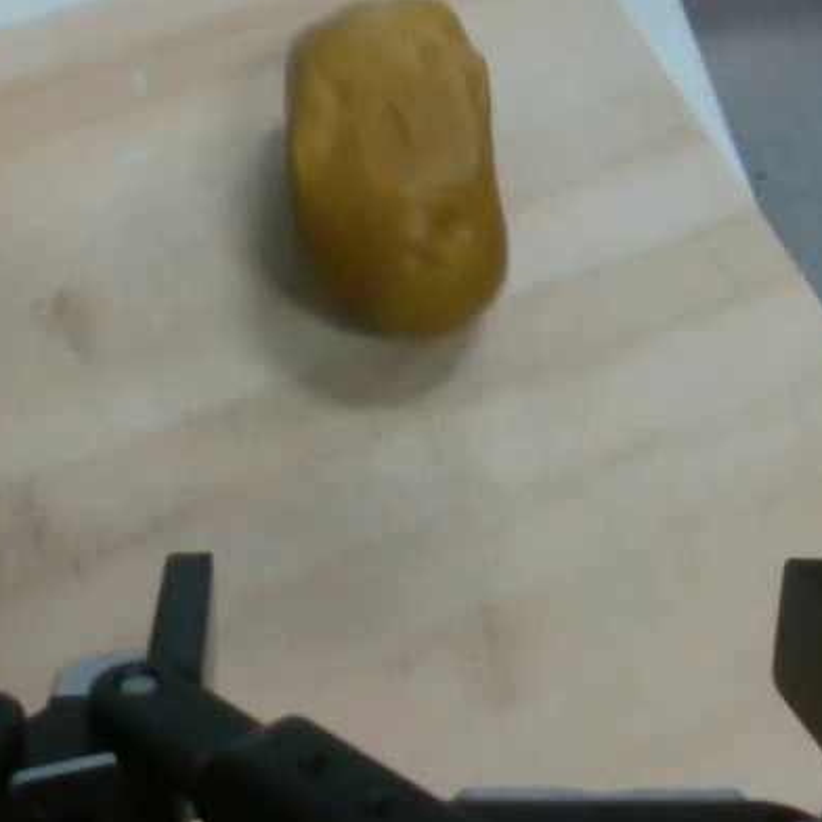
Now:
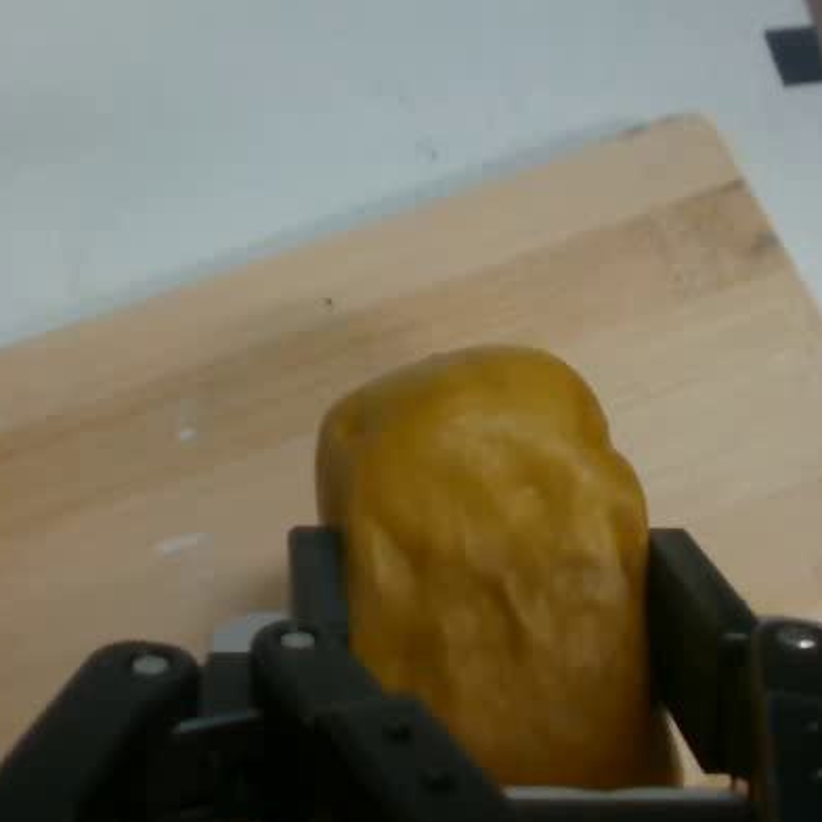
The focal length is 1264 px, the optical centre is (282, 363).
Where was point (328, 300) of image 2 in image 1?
out of view
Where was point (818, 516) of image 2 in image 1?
[612, 119]
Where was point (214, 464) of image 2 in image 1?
[162, 101]
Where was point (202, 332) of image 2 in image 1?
[151, 15]
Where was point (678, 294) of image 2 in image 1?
out of view
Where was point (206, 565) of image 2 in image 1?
[158, 166]
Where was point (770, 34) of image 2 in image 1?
out of view
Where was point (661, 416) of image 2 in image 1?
[497, 59]
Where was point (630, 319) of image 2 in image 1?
out of view
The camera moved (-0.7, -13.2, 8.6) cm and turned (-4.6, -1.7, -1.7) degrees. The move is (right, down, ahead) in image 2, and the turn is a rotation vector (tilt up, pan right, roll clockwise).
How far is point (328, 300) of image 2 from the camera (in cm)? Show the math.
Match in image 1: out of view, so can't triangulate
Depth ≈ 29.9 cm
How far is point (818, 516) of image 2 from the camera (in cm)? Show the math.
Match in image 1: (612, 119)
Lens distortion: small
With the camera's turn undone = (612, 119) rotated by (4.6, 1.7, 1.7) degrees = (668, 20)
Disparity in y = 20 − 516 = -496 px
Pixels from centre = 20 − 363 = -343 px
Depth = (focal length × move down − pixels from centre × move ahead) ÷ disparity = (1264 × (-13.2) − (-343) × 8.6) ÷ (-496) = (-16684.8 − (-2949.8)) ÷ (-496) = -13735 ÷ (-496) = 27.7 cm
